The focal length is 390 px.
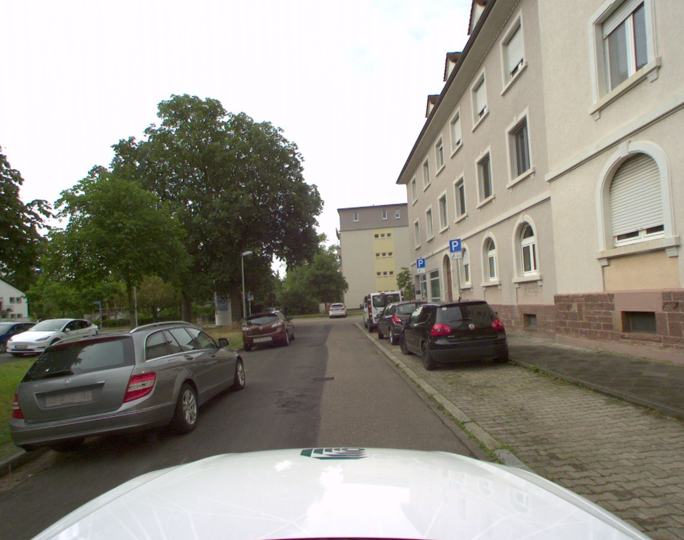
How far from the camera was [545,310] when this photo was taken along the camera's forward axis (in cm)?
1117

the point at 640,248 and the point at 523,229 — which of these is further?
the point at 523,229

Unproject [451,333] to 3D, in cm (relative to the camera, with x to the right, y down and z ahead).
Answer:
(224, 131, 817)

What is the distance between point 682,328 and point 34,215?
37.9ft

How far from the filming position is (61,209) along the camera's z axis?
14.5 metres

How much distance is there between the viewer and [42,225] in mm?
7369

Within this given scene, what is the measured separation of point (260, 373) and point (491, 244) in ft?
34.3

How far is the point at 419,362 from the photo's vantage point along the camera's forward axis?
962 centimetres

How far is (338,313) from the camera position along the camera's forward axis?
42125 mm

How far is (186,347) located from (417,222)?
74.2 ft

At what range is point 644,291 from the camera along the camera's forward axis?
7302 millimetres

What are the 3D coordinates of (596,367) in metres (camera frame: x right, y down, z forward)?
(4.33, 1.67, 6.81)

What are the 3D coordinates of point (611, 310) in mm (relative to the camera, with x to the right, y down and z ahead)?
(5406, 835, 8122)

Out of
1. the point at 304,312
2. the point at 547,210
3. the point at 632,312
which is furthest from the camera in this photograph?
the point at 304,312

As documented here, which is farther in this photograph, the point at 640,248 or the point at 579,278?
the point at 579,278

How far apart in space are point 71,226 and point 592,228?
636 inches

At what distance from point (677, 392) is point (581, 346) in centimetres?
432

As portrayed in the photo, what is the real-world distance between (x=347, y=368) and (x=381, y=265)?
1948 inches

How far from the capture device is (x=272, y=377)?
8478 millimetres

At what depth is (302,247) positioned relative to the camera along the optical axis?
25.5 metres

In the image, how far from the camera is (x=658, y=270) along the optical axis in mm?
7096

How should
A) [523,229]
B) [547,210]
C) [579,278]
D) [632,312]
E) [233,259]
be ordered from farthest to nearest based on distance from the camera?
[233,259]
[523,229]
[547,210]
[579,278]
[632,312]

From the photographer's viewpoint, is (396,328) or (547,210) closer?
(547,210)
